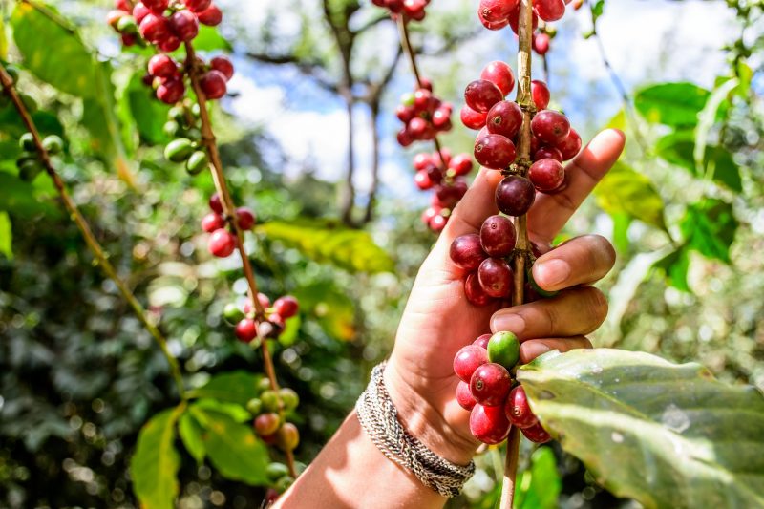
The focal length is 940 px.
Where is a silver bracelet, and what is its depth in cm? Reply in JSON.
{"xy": [404, 442], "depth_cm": 51.0}
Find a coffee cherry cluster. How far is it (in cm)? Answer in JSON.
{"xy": [495, 390], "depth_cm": 37.2}
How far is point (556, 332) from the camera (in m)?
0.443
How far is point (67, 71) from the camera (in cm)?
60.7
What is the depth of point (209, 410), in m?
0.658
